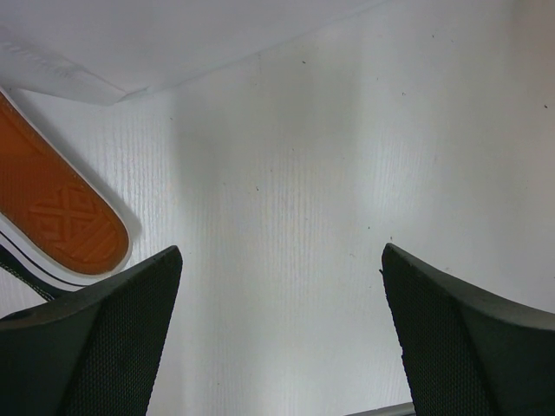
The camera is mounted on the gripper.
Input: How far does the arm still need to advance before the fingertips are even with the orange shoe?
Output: Close to 45mm.
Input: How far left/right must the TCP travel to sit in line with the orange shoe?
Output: About 138mm to the left, I think.
